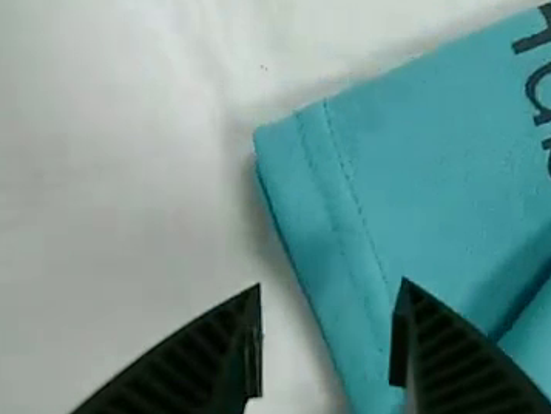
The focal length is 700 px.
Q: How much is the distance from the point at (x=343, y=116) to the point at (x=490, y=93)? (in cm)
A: 3.5
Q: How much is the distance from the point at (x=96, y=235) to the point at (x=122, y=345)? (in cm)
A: 3.2
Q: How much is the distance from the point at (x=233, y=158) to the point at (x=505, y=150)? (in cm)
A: 6.8
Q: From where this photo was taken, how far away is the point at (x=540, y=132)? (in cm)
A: 15.9
